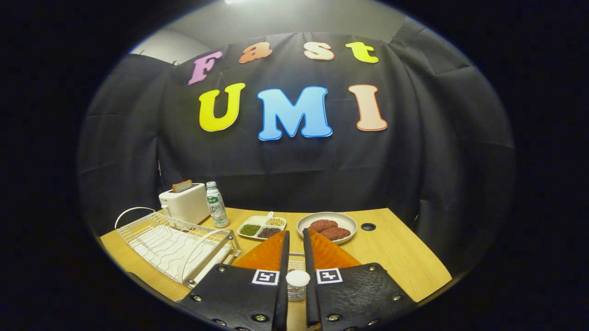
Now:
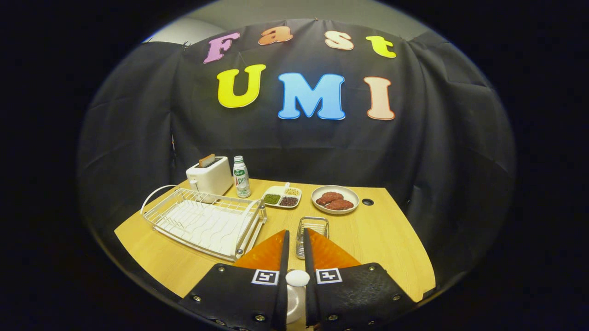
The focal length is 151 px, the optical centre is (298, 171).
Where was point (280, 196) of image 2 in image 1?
[259, 227]
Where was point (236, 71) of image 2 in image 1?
[217, 91]
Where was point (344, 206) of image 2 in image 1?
[338, 235]
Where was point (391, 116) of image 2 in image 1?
[383, 125]
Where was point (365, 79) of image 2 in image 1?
[350, 88]
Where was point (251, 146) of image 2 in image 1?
[233, 173]
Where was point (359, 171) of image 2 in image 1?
[356, 192]
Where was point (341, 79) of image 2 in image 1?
[324, 91]
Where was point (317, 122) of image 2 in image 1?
[302, 142]
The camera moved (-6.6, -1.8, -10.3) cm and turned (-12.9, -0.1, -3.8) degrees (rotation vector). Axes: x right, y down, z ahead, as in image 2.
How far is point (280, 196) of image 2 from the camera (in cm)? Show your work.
Match in image 1: (259, 227)
Lens distortion: too large to triangulate
Depth ≈ 62.0 cm
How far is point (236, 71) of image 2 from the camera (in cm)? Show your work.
Match in image 1: (217, 91)
Lens distortion: too large to triangulate
Depth ≈ 62.5 cm
